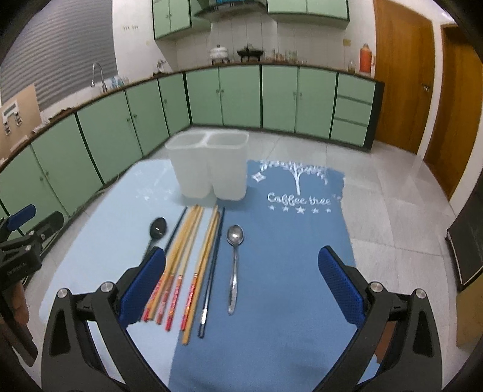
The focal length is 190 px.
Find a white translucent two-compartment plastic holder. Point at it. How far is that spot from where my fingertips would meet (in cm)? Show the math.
Where the fingertips would meet: at (243, 248), depth ≈ 12.9 cm
White translucent two-compartment plastic holder: at (208, 164), depth ≈ 33.2 cm
Forward = object depth − fingertip depth = 33.2 − 12.9 = 20.3 cm
Right of the fingertips ≈ -6.2 cm
Down from the fingertips ≈ -9.6 cm
Distance = √(forward² + right² + down²) = √(20.3² + (-6.2)² + (-9.6)²) = 23.3 cm
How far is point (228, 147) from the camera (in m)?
0.292
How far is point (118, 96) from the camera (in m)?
1.119
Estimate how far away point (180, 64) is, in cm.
217.7
